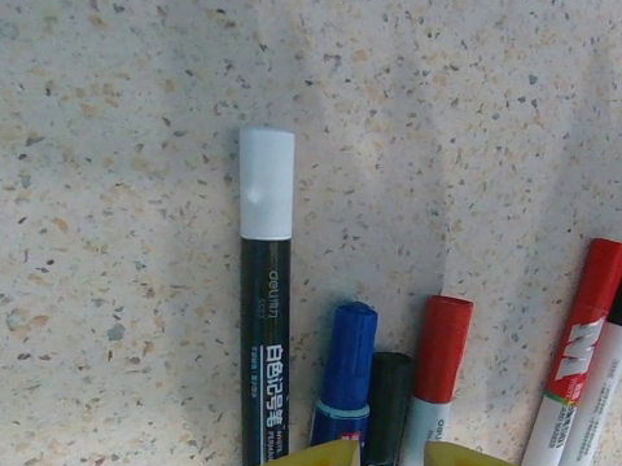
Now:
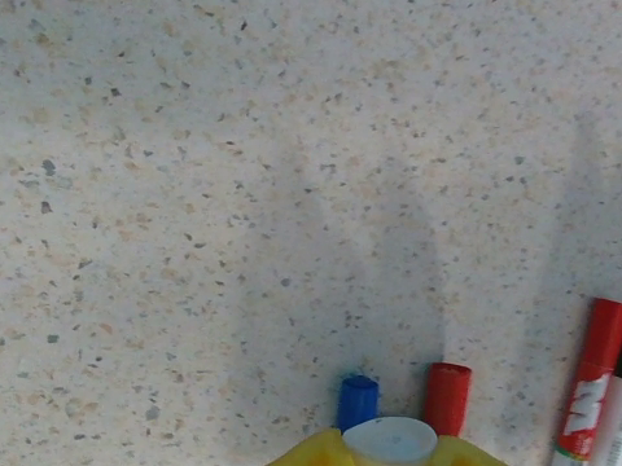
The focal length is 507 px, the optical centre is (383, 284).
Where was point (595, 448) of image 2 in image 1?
[584, 394]
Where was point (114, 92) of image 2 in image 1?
out of view
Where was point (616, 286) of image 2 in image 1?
[613, 229]
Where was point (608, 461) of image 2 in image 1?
[595, 408]
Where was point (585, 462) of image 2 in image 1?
[574, 408]
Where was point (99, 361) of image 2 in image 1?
[50, 265]
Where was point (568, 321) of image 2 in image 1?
[566, 261]
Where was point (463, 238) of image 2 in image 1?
[470, 160]
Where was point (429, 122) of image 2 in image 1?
[444, 21]
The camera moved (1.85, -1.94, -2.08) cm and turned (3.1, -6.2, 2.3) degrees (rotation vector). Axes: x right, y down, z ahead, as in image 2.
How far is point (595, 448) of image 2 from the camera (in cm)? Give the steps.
Match in image 1: (584, 394)
Lens distortion: small
Without the rotation = (584, 394) rotated by (-3.1, 6.2, -2.3) degrees = (659, 420)
Parallax in x = 659 - 595 = 64 px
Pixels from centre = 659 - 383 = 276 px
Depth = (focal length * move right - pixels from centre * move ahead) / parallax = (507 * 1.85 - 276 * (-2.08)) / 64 = (937.95 - (-574.08)) / 64 = 1512.03 / 64 = 23.6 cm
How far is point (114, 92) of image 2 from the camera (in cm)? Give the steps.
Match in image 1: out of view, so can't triangulate
Depth by eye ≈ 15.2 cm
